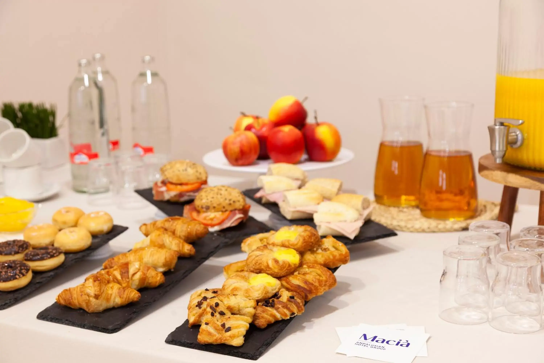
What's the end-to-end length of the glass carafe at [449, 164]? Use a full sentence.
Lengthwise, the glass carafe at [449, 164] comes in at around 0.21 m.

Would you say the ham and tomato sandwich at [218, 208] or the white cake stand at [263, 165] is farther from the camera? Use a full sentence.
Comparing the ham and tomato sandwich at [218, 208] with the white cake stand at [263, 165], the object at greater depth is the white cake stand.

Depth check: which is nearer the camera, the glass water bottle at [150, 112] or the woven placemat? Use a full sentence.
When the glass water bottle at [150, 112] and the woven placemat are compared by distance to the camera, the closer is the woven placemat.

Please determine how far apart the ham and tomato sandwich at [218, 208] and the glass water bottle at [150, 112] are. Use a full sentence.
The estimated distance from the glass water bottle at [150, 112] to the ham and tomato sandwich at [218, 208] is 0.58 m.

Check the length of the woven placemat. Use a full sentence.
Along its longest axis, the woven placemat measures 0.23 m.

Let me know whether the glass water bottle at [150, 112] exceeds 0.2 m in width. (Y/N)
N

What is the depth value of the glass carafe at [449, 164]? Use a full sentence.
The camera is separated from the glass carafe at [449, 164] by 1.64 m.

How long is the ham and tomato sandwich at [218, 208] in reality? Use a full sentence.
The physical length of the ham and tomato sandwich at [218, 208] comes to roughly 0.12 m.

